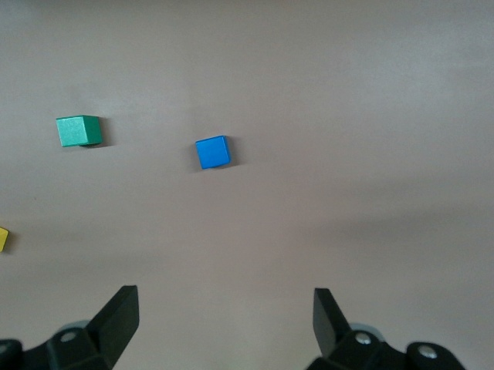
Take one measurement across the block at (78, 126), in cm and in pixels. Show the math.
Actual size: about 5.1 cm
Edges: (77, 115), (81, 145)
Size in the image = sqrt((81 - 77)^2 + (145 - 115)^2) = 30 px
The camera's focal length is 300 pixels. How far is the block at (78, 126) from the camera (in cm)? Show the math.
Distance from the camera = focal length * actual size / size in the image = 300 * 5.1 / 30 = 51.0 cm
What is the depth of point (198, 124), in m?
0.56
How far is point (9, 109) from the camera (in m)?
0.56
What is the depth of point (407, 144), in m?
0.55
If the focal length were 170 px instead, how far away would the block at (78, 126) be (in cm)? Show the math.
Distance from the camera = focal length * actual size / size in the image = 170 * 5.1 / 30 = 28.9 cm
